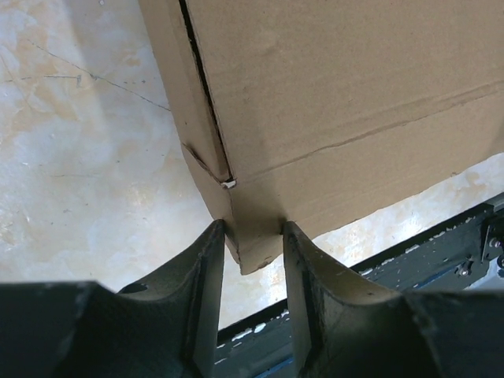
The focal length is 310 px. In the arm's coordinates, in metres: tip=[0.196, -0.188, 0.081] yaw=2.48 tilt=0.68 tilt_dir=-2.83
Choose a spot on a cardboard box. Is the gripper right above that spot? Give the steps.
Cardboard box: pixel (320, 110)
Where the gripper would land: (257, 229)
Offset right in the picture: about 0.027 m
Offset up in the picture: about 0.055 m
Picture right, in the arm's axes = (cos(yaw), sin(yaw)) = (cos(2.48), sin(2.48)) = (-0.789, 0.614)
Picture up, in the arm's axes = (-sin(yaw), cos(yaw)) = (-0.614, -0.789)
Move = offset right * picture right + offset up * picture up = 0.027 * (-0.789, 0.614) + 0.055 * (-0.614, -0.789) = (-0.055, -0.027) m
New position = tip + move = (0.196, -0.188) + (-0.055, -0.027) = (0.141, -0.215) m
Length of the move = sqrt((-0.055)^2 + (-0.027)^2) = 0.061 m
Lined up (within 0.02 m)? 0.061 >= 0.02, so no
